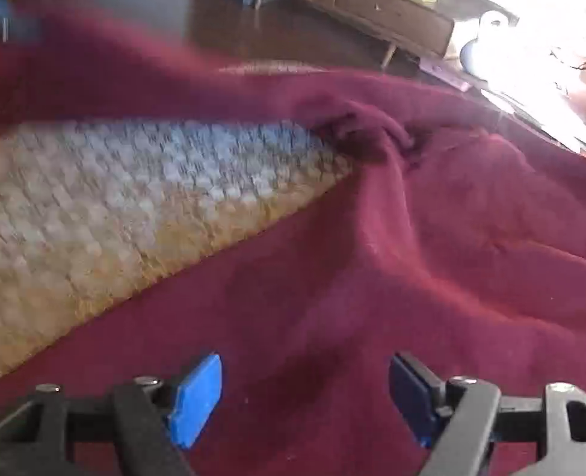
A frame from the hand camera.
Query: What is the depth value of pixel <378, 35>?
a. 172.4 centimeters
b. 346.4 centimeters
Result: a
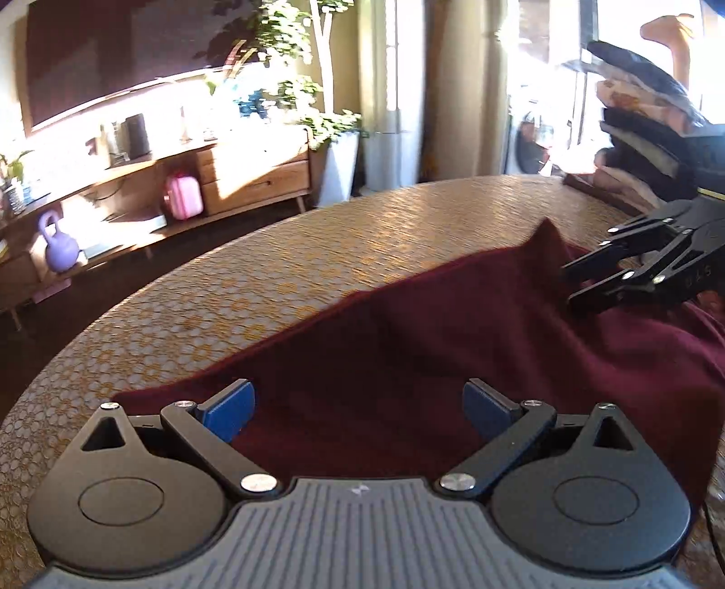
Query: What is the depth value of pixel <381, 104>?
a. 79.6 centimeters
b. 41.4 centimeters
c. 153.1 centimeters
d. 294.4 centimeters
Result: c
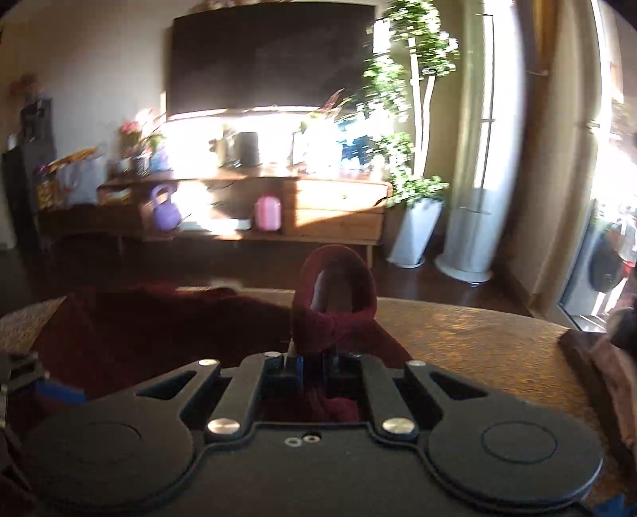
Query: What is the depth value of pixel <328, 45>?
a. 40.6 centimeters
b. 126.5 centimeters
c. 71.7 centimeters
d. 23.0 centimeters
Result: b
